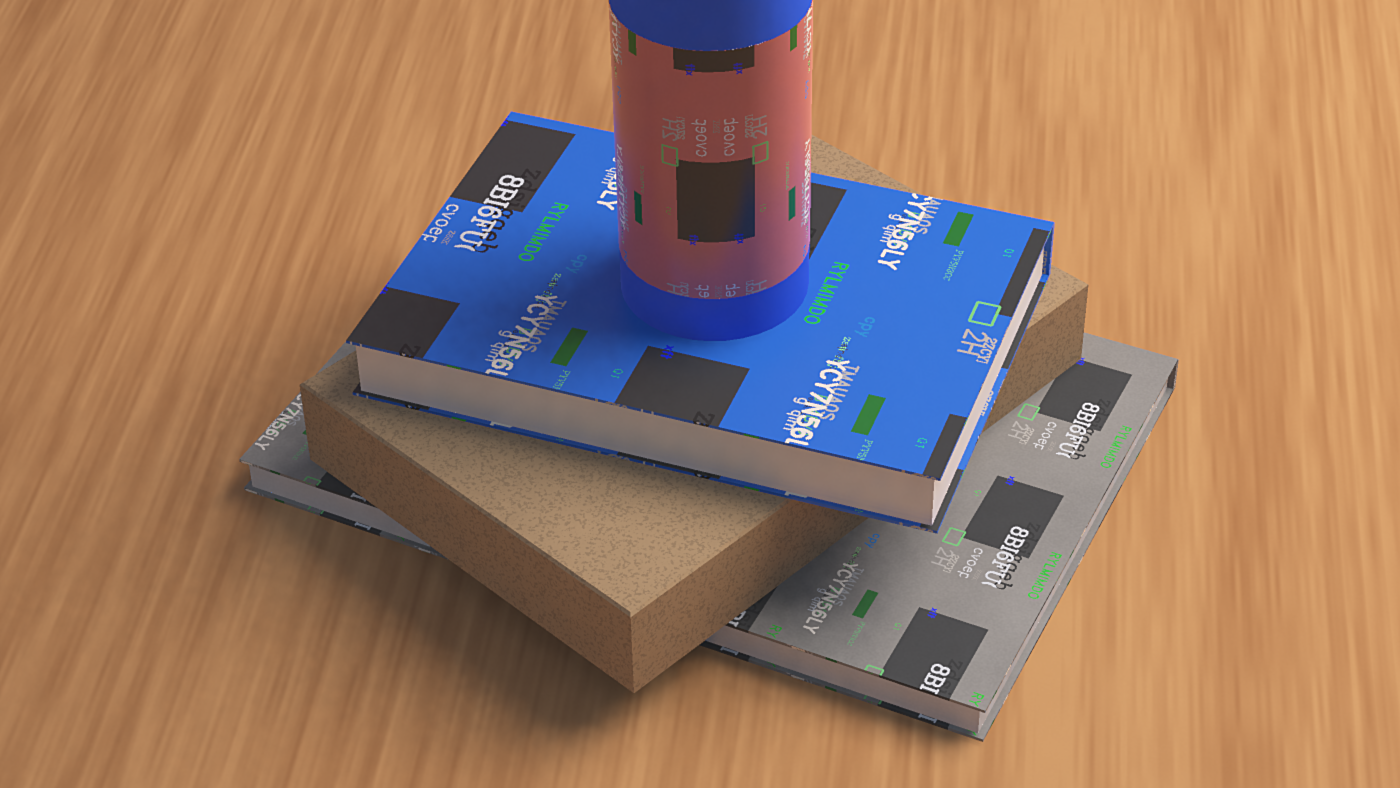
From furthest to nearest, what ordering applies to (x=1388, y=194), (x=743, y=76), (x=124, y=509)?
(x=1388, y=194) > (x=124, y=509) > (x=743, y=76)

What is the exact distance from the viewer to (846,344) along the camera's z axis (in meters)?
0.761

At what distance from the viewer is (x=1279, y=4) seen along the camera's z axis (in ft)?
3.279

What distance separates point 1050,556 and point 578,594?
13.6cm

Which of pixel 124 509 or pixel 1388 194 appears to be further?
pixel 1388 194

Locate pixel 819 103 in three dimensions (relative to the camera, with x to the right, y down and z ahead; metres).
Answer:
(0.041, -0.100, 0.957)

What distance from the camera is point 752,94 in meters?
0.711

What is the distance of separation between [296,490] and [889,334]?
0.589 ft

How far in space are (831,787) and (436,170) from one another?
300 millimetres

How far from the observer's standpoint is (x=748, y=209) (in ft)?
2.411

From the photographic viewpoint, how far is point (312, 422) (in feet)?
2.588

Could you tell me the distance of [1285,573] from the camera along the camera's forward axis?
0.779m

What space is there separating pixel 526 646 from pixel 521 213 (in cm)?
13.1

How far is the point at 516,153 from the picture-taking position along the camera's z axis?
2.725ft

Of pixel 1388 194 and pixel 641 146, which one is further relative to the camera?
pixel 1388 194

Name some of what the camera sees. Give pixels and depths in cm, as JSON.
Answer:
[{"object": "book", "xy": [729, 411], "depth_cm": 74.0}]

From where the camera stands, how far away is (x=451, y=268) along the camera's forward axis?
0.789m

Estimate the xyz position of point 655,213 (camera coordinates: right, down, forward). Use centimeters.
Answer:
(-1.2, -4.8, 74.0)
